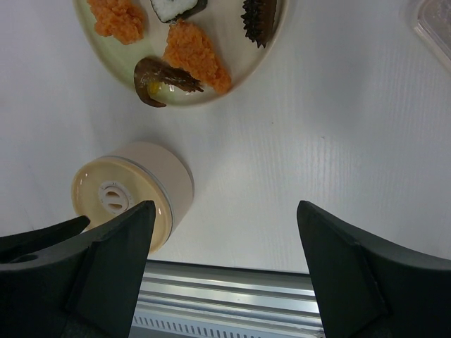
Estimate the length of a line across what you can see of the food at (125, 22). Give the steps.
Actual size ≈ 4.0 cm
Opposite edges: (96, 22), (143, 22)
Apparent size = 143 - 96 = 47 px
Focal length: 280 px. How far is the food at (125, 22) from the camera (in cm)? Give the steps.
Depth = focal length × actual size / apparent size = 280 × 4.0 / 47 = 23.8 cm
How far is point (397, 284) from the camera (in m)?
0.06
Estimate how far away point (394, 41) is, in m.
0.22
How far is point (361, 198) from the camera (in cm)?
28.3
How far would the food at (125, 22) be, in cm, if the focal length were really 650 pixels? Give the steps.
Depth = focal length × actual size / apparent size = 650 × 4.0 / 47 = 55.3 cm
